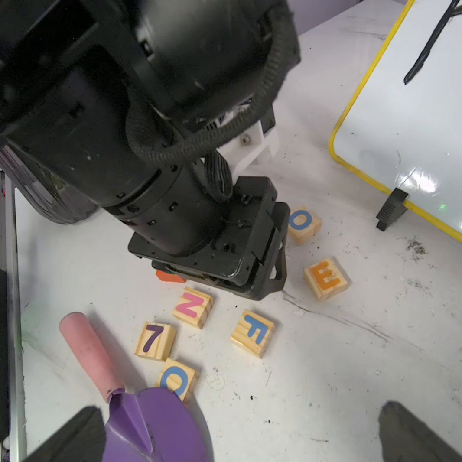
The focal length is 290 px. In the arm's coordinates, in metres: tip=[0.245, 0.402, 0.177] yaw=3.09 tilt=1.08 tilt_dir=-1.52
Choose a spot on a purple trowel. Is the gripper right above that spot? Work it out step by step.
Purple trowel: at (158, 455)
Going straight down, the gripper lands at: (277, 450)
Gap right in the image ~ -0.087 m
Gap up in the image ~ -0.003 m
Image right, in the arm's axes = (cos(yaw), sin(yaw)) = (cos(3.09), sin(3.09)) = (-0.999, 0.052)
Image up, in the arm's axes = (-sin(yaw), cos(yaw)) = (-0.052, -0.999)
Move = gap right * image right + gap up * image up = -0.087 * (-0.999, 0.052) + (-0.003) * (-0.052, -0.999) = (0.087, -0.002) m
Goal = tip + move = (0.245, 0.402) + (0.087, -0.002) = (0.332, 0.400) m
Distance to move = sqrt(0.087**2 + (-0.002)**2) = 0.087 m
Lined up (within 0.02 m)? 0.087 >= 0.02, so no
